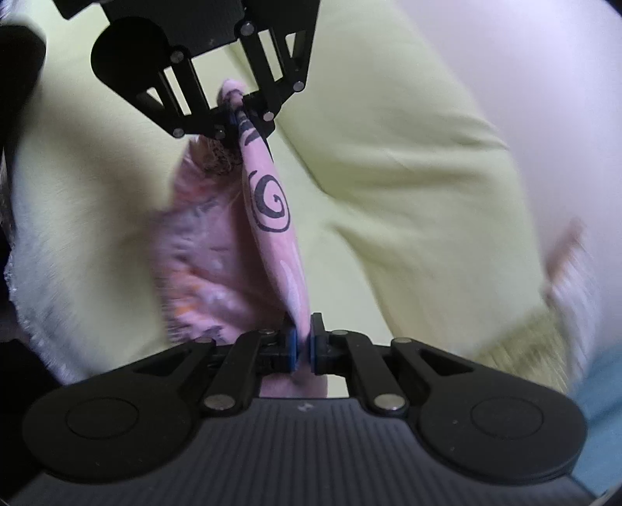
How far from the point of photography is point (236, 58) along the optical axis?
25.68 inches

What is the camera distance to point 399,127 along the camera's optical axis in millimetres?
567

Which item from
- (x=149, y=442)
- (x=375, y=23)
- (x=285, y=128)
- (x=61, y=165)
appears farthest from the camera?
(x=285, y=128)

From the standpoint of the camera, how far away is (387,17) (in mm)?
499

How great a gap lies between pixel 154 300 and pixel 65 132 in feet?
0.747

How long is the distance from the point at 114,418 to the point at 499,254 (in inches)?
26.82

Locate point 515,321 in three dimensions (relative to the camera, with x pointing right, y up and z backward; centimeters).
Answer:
(50.6, -16.9, -56.1)

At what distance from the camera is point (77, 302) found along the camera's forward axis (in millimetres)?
204

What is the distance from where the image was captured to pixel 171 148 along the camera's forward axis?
0.369 meters

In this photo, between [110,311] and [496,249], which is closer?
[110,311]

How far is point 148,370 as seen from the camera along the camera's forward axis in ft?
0.225

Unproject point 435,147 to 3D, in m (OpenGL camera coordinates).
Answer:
(0.275, 0.218, -0.549)

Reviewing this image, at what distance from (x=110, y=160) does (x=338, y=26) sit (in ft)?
1.886

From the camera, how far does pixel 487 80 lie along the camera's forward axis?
53.6 cm

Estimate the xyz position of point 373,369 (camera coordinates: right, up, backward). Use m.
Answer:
(0.018, -0.032, -0.072)

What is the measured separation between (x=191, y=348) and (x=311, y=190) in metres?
0.625

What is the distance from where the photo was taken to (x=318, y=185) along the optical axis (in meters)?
0.726

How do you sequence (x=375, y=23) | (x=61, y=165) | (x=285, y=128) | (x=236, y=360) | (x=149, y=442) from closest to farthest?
(x=149, y=442) → (x=236, y=360) → (x=61, y=165) → (x=375, y=23) → (x=285, y=128)

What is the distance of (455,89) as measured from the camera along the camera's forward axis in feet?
1.661

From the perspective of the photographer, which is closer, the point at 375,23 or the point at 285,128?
the point at 375,23

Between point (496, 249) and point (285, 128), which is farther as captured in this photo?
point (285, 128)

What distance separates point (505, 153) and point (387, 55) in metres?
0.340

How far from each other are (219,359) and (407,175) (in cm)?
59.5
